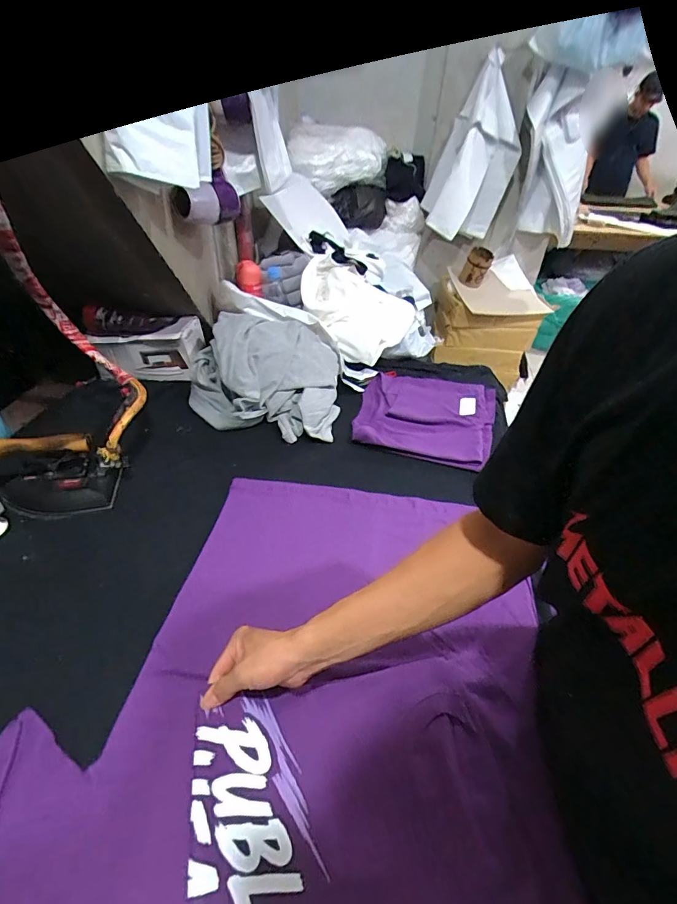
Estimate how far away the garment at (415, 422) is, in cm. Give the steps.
Opposite edges: (353, 420), (492, 448)
Real size ≈ 31.3 cm
Apparent size = √((492 - 353)² + (448 - 420)²) = 142 px
Focal length ≈ 430 px
Depth = focal length · real size / apparent size = 430 · 31.3 / 142 = 94.8 cm
